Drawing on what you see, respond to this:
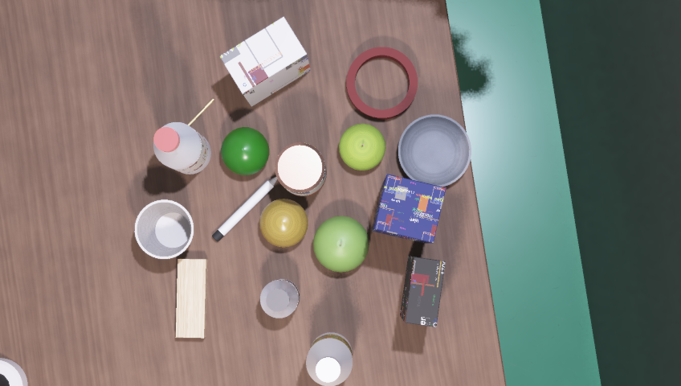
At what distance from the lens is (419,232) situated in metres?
1.581

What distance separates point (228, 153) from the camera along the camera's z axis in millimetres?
1728

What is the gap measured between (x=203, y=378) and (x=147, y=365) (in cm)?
8.1

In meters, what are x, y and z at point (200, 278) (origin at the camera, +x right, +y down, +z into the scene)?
(-0.193, 0.118, 1.755)

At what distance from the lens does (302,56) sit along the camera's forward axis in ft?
5.376

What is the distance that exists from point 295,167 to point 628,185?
633mm

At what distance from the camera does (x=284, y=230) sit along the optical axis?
1.717 m

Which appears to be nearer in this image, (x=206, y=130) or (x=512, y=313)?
(x=206, y=130)

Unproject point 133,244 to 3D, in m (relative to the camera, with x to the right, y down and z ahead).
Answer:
(-0.290, 0.073, 1.783)

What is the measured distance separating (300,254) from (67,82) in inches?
16.07

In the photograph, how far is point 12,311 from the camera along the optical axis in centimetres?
178.1

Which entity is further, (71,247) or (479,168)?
(479,168)

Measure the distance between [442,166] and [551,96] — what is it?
847mm

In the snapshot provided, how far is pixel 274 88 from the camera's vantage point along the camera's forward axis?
1756 mm

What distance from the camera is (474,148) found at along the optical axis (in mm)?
2560

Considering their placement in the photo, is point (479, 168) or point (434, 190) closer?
point (434, 190)

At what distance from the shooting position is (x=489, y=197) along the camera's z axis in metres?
2.556
